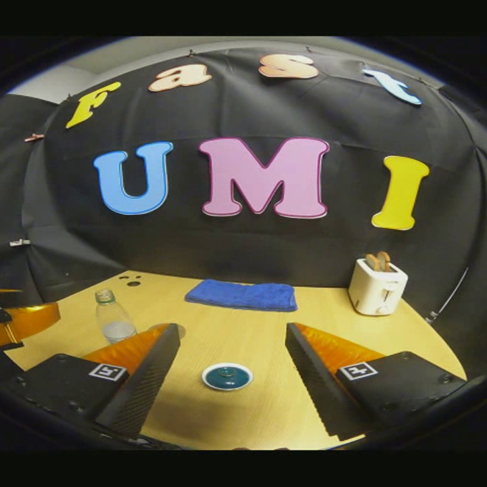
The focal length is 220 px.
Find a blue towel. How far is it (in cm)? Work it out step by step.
Position in the image: (260, 296)
Endpoints: (190, 292), (294, 298)
Span in pixels = √((294 - 190)² + (298 - 292)²) = 104 px
Actual span ≈ 34.7 cm
Distance = focal length × actual span / span in pixels = 220 × 34.7 / 104 = 73.4 cm
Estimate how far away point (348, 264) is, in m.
0.684
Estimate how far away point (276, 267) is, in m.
0.739
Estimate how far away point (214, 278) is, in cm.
80.4
